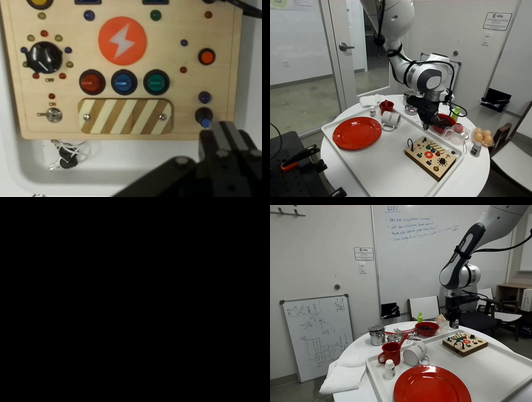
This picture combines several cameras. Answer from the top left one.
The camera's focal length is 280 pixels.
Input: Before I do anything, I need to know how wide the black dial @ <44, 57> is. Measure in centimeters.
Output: Close to 3.1 centimeters.
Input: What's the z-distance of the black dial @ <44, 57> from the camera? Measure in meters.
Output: The depth is 0.239 meters.
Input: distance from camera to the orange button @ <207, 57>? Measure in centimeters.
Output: 24.2 centimeters or so.
